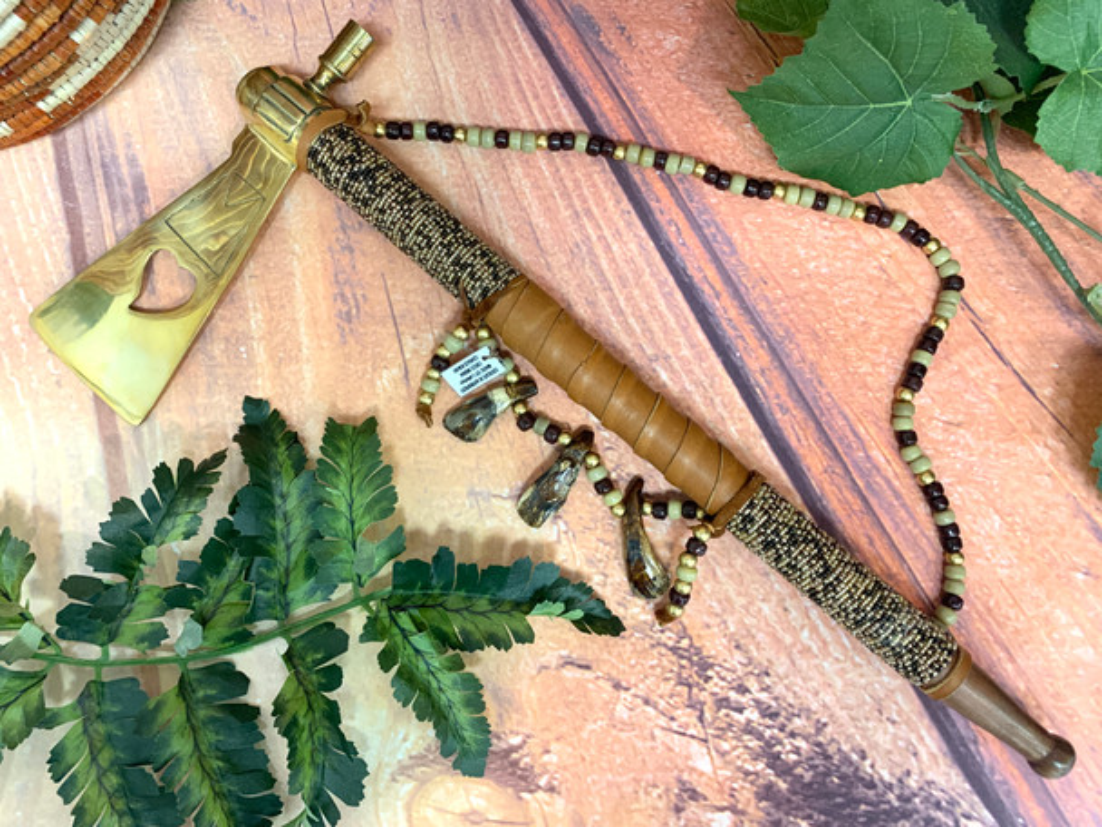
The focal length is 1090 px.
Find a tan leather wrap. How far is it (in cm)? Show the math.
Location: (615, 394)
Edges: (497, 294), (733, 496)
Size in the image = √((733 − 497)² + (496 − 294)²) = 311 px
Real size ≈ 13.9 cm
Distance = focal length × real size ÷ size in the image = 1090 × 13.9 ÷ 311 = 48.7 cm
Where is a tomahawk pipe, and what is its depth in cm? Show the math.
Location: (519, 320)
Edges: (185, 196), (1070, 748)
Size in the image = √((1070 − 185)² + (748 − 196)²) = 1043 px
Real size ≈ 47.7 cm
Distance = focal length × real size ÷ size in the image = 1090 × 47.7 ÷ 1043 = 49.8 cm
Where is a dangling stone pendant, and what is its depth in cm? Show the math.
Location: (640, 546)
Edges: (631, 481), (651, 599)
Size in the image = √((651 − 631)² + (599 − 481)²) = 120 px
Real size ≈ 5.5 cm
Distance = focal length × real size ÷ size in the image = 1090 × 5.5 ÷ 120 = 50.0 cm
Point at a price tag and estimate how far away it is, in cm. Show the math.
Location: (473, 370)
Edges: (448, 383), (501, 359)
Size in the image = √((501 − 448)² + (383 − 359)²) = 58 px
Real size ≈ 2.7 cm
Distance = focal length × real size ÷ size in the image = 1090 × 2.7 ÷ 58 = 50.7 cm
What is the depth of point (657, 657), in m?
0.51
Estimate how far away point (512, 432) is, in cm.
52.1
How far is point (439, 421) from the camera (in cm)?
52.1
